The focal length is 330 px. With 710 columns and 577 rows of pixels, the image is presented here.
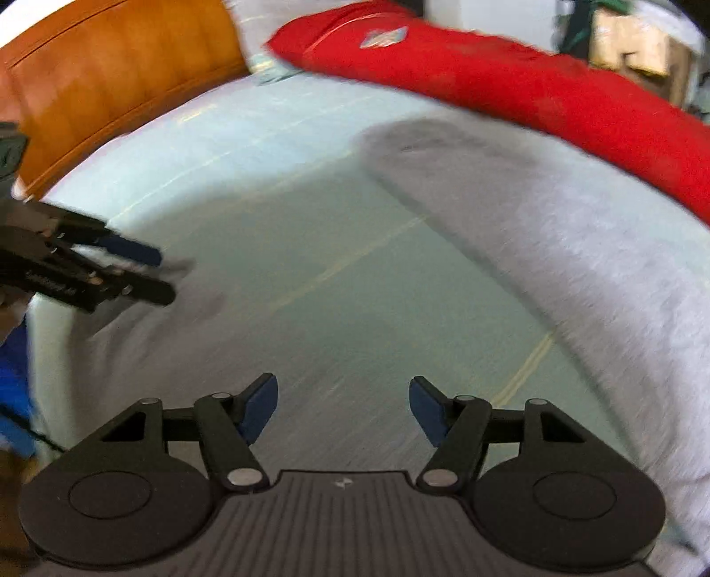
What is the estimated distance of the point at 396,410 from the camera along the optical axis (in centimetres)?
18.9

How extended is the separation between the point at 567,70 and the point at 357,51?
18.07 inches

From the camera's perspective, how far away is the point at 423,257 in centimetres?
26.1

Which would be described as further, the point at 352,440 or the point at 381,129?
the point at 381,129

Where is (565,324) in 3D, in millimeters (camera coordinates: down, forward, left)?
(13, 208, -154)

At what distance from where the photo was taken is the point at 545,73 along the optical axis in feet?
1.211

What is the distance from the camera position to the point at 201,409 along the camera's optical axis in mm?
86

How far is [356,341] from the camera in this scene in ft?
0.726

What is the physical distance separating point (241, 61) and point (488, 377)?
3.872 ft

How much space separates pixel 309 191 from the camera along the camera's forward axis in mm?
338

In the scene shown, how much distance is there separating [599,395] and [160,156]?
0.712 metres

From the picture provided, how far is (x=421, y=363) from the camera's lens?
206 mm

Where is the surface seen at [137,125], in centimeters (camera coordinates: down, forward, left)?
(-56.2, 74.0, 67.6)

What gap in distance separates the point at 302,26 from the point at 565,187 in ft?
3.028

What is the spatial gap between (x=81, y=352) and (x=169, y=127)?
2.115ft

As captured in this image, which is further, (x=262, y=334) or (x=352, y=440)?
(x=262, y=334)

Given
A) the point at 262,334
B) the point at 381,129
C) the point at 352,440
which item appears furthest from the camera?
the point at 381,129

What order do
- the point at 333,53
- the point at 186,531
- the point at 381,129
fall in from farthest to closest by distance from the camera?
1. the point at 333,53
2. the point at 381,129
3. the point at 186,531

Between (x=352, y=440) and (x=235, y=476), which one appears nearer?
(x=235, y=476)

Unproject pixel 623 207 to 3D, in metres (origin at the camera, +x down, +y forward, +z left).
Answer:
(-0.120, 0.287, -0.322)

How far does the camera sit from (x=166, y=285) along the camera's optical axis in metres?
0.248

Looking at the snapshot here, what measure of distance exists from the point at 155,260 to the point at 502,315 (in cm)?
30.5

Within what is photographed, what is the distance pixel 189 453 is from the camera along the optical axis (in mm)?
163
